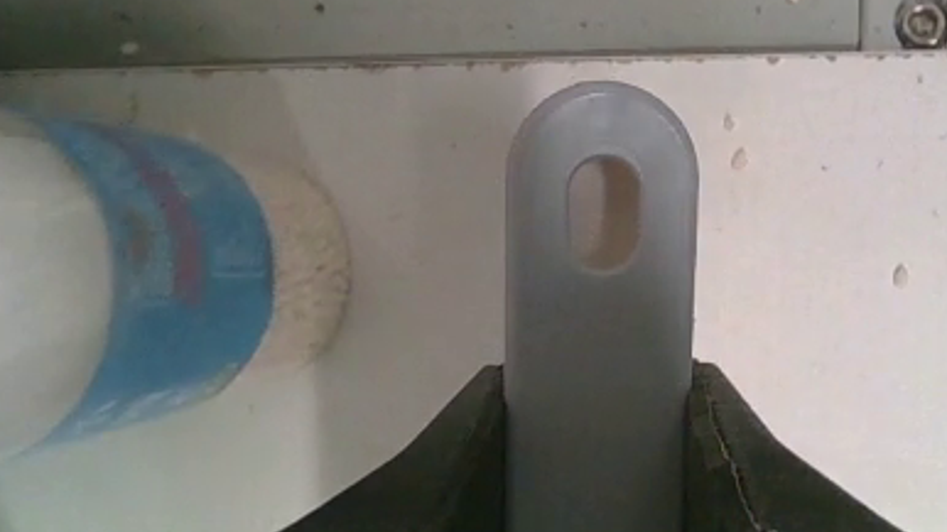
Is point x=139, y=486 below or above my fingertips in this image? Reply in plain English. Point x=139, y=486 appears below the fingertips in the image.
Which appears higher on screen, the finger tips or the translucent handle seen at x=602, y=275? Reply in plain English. In the photo, the translucent handle seen at x=602, y=275 appears higher than the finger tips.
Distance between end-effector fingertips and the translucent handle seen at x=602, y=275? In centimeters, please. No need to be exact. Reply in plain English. Approximately 3 cm.
